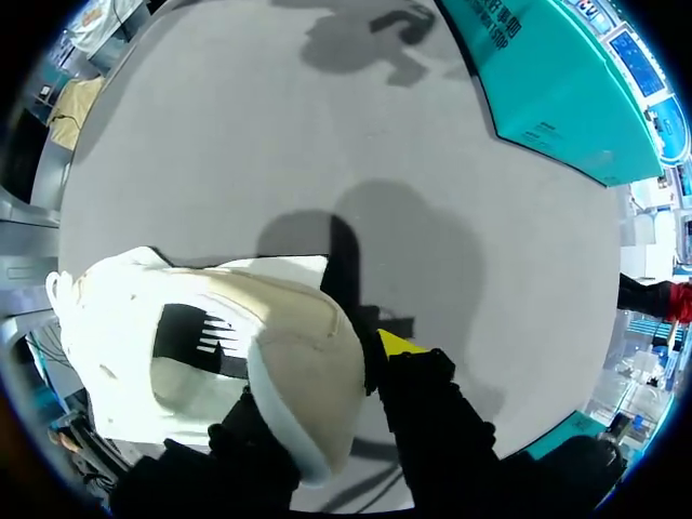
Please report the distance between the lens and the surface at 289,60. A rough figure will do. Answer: Somewhere near 157mm.
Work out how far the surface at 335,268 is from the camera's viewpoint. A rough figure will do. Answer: Looks like 155mm.
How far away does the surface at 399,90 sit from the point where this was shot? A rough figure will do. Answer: Estimated at 162mm.
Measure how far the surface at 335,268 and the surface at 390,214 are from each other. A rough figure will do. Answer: 54mm
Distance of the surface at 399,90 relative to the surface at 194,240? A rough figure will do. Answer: Best guess: 211mm.
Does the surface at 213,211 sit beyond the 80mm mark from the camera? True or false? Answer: True
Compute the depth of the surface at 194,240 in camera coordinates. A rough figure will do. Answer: Approximately 148mm.
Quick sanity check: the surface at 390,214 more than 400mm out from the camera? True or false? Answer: False
